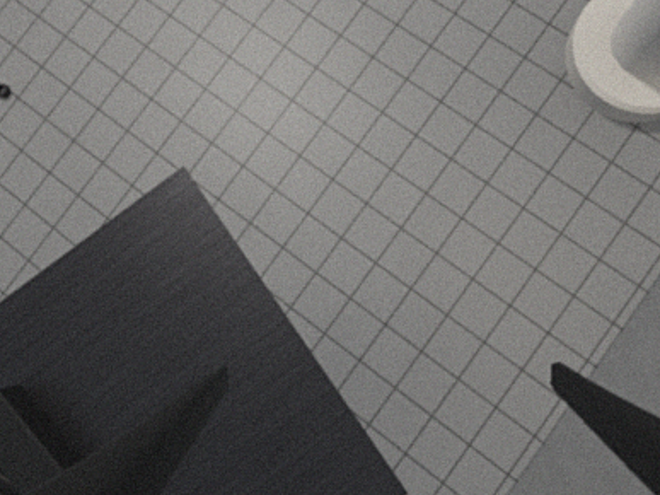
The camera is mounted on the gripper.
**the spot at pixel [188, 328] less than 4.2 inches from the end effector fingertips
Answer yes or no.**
no

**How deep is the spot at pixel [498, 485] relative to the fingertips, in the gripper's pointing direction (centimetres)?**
I'd say 16.0 centimetres.

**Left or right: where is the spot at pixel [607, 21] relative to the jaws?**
I'm going with right.

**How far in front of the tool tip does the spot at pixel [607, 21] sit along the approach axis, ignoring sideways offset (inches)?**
That'd be 7.2 inches.

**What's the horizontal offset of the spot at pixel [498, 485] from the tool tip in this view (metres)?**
Looks like 0.078 metres right.

